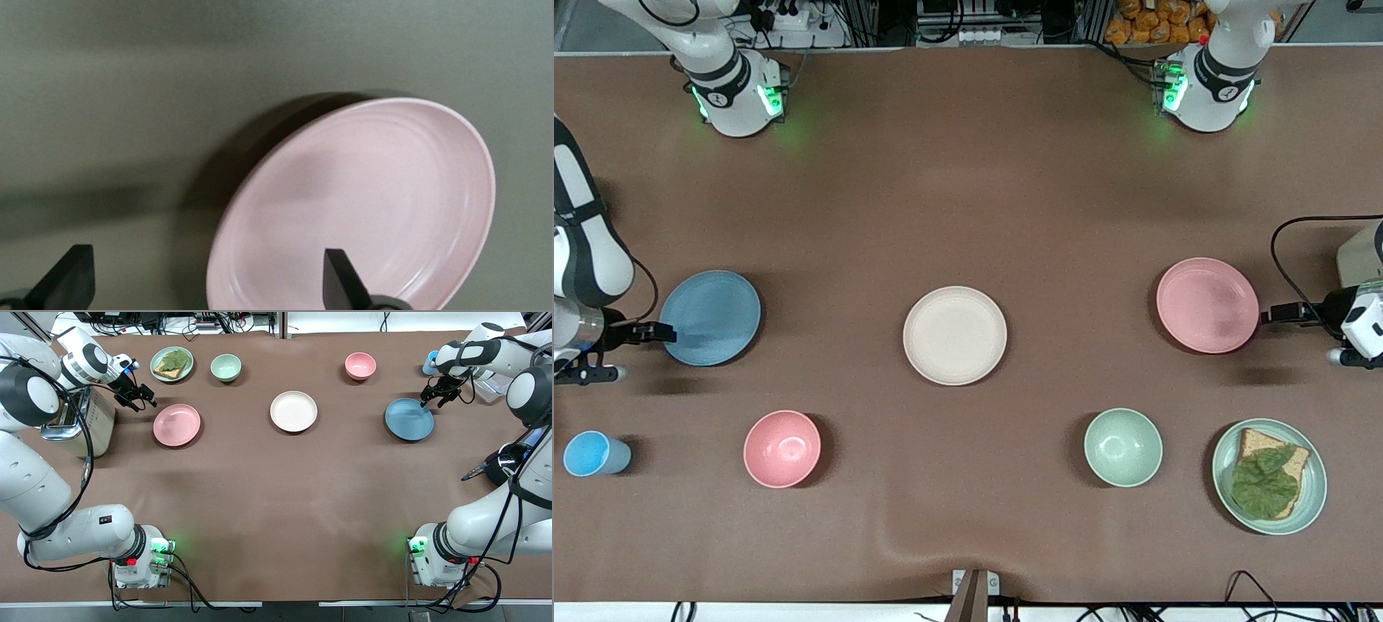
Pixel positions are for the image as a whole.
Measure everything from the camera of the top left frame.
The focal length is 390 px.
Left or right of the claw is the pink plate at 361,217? To bring the tool in line with the pink plate at 361,217, nudge it right.
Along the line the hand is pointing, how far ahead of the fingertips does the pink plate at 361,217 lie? The approach depth from the fingertips to the pink plate at 361,217 is about 94 millimeters.
